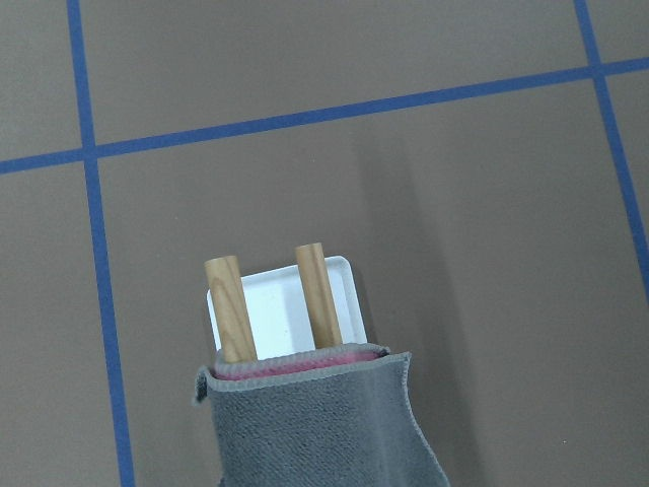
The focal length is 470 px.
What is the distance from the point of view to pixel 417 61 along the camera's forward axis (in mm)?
370

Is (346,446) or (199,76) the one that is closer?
(346,446)

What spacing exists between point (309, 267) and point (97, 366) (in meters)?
0.196

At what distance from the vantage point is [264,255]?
35.1 centimetres

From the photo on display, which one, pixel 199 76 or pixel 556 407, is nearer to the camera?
pixel 556 407

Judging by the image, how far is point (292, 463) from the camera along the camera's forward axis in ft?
0.686

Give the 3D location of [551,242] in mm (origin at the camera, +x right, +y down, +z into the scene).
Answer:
(170, -2, 354)

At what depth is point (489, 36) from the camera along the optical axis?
0.373 metres

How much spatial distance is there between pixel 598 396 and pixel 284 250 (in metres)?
0.252

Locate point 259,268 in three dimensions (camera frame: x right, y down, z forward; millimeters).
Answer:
(-49, 16, 350)

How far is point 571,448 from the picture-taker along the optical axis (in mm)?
335

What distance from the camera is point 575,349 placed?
1.130 feet

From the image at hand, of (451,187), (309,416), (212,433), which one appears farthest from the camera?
(451,187)

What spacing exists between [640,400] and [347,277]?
0.755 ft

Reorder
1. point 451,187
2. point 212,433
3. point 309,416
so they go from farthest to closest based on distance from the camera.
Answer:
point 451,187
point 212,433
point 309,416

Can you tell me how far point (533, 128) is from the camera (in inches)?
14.35

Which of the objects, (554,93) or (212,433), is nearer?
(212,433)

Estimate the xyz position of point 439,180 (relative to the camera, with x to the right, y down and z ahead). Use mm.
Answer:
(87, -50, 359)

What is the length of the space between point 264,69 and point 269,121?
42 mm

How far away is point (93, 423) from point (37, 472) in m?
0.051

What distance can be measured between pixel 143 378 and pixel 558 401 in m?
0.299

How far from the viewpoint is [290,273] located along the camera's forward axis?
0.348 meters

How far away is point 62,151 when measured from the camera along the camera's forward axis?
1.175 ft
